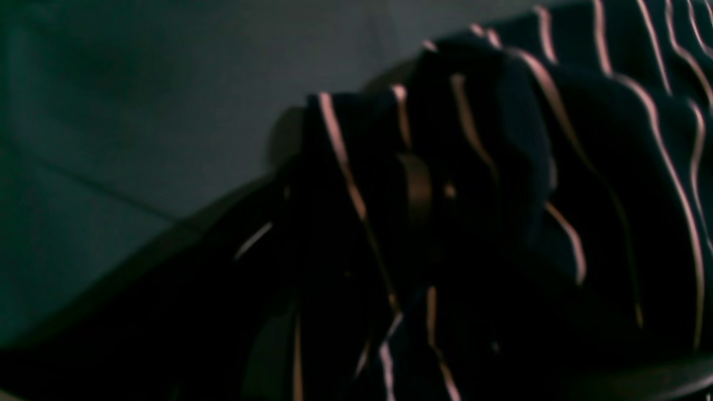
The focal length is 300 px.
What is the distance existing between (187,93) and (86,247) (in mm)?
64

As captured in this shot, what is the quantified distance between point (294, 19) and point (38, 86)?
88 millimetres

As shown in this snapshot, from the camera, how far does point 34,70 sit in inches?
3.83

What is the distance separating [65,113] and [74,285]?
0.059 metres

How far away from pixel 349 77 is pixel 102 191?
9.5 cm

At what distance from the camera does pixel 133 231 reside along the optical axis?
10.5 cm

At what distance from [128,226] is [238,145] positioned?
0.155 feet

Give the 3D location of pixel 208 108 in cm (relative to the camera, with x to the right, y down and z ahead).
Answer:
(-5.4, -3.3, 10.6)

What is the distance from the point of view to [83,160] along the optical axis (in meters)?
0.101

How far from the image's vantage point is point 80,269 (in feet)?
0.338

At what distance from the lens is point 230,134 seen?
4.22 inches

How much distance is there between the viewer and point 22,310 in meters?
0.101

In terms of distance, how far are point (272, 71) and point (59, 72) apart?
0.228ft

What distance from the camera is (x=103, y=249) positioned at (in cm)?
10.4

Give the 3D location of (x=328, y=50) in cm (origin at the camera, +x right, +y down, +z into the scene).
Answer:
(-1.2, -5.6, 11.0)

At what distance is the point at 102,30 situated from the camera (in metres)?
0.100

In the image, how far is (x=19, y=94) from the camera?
0.318 ft

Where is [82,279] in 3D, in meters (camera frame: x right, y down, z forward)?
(-0.097, 0.026, 0.103)
